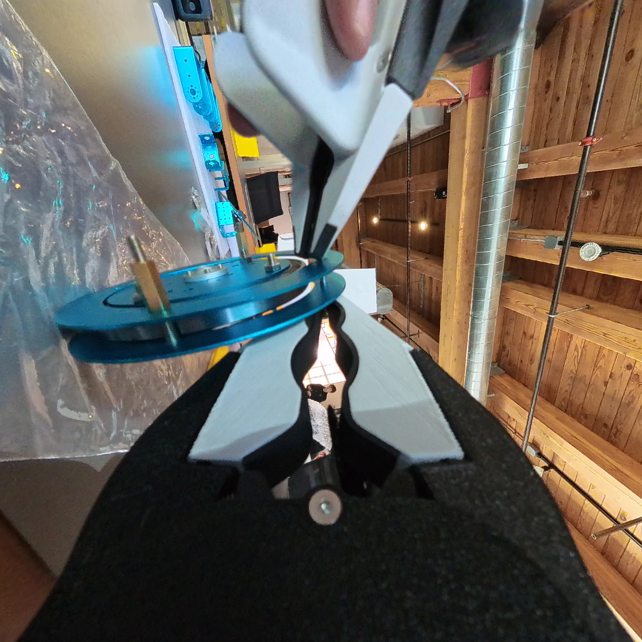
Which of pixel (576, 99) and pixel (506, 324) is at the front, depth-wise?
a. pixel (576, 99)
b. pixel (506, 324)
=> a.
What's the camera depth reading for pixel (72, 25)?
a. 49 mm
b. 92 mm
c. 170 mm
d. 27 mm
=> c.
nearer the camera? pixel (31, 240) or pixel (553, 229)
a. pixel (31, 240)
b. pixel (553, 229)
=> a.
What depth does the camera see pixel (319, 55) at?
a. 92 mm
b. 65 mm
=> a.
